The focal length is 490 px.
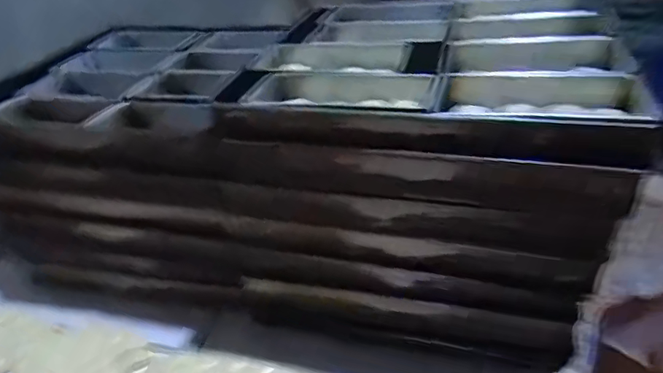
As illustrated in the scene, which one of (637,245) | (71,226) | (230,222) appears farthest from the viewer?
(71,226)

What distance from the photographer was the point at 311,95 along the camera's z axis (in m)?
0.628

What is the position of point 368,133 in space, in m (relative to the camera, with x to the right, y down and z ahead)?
(0.039, -0.055, 0.518)

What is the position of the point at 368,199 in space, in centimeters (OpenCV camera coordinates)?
(4.2, 1.5, 55.4)

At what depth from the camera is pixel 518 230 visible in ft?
1.760

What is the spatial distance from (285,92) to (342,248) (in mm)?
215

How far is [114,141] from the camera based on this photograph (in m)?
0.697

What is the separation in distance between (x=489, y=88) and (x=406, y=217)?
0.180 m

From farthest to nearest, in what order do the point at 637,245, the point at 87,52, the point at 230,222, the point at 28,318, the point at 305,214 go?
the point at 87,52 → the point at 28,318 → the point at 230,222 → the point at 305,214 → the point at 637,245

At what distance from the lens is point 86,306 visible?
84.9 centimetres

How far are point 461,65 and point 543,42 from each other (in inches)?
4.22

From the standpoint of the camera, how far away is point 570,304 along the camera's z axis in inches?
22.73

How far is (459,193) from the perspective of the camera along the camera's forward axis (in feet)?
1.704

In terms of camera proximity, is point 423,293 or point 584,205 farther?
point 423,293

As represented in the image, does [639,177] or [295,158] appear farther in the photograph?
[295,158]

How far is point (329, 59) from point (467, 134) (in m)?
0.334

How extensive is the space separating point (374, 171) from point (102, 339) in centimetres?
55.3

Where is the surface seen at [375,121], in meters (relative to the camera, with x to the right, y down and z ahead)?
(0.045, -0.066, 0.508)

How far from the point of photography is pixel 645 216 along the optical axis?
48.3cm

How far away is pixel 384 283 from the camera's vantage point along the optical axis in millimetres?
647

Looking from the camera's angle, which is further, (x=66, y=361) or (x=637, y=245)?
(x=66, y=361)

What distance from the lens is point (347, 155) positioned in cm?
53.5

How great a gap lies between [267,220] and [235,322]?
0.226 meters
